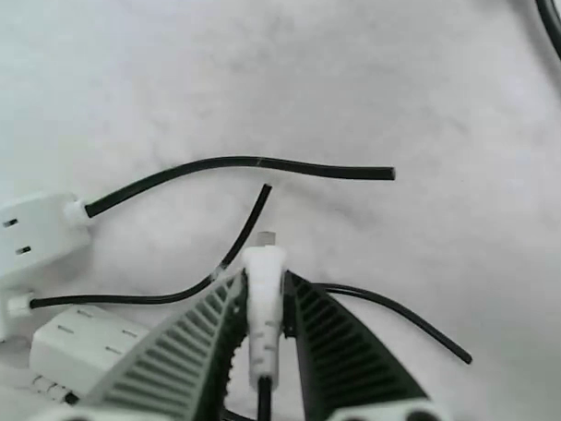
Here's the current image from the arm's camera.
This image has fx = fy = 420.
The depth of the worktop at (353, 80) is 14.1 centimetres.
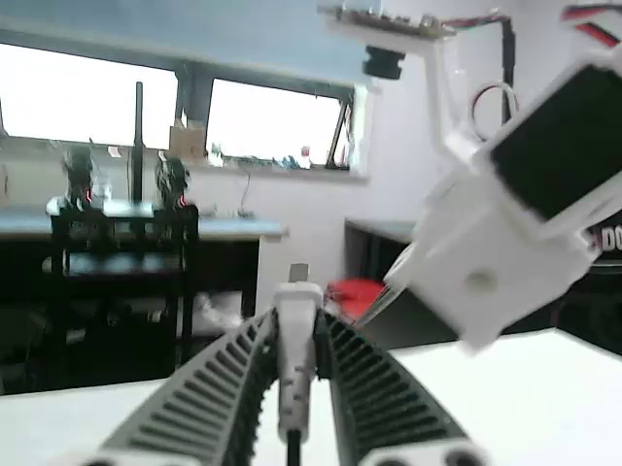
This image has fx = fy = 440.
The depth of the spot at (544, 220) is 13.6 centimetres.
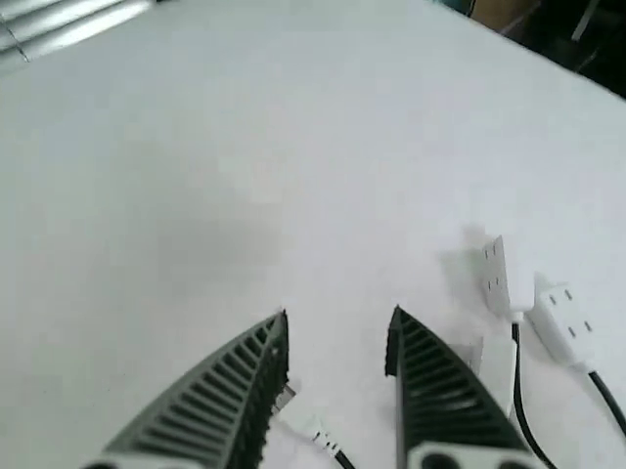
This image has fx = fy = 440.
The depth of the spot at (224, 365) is 10.1 centimetres.
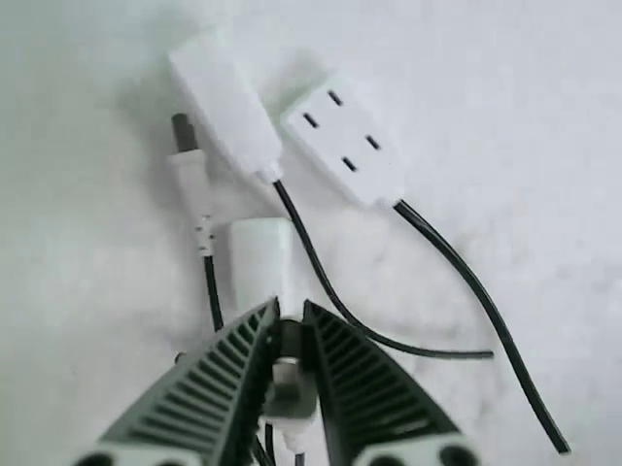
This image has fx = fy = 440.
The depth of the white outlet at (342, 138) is 15.1 centimetres.
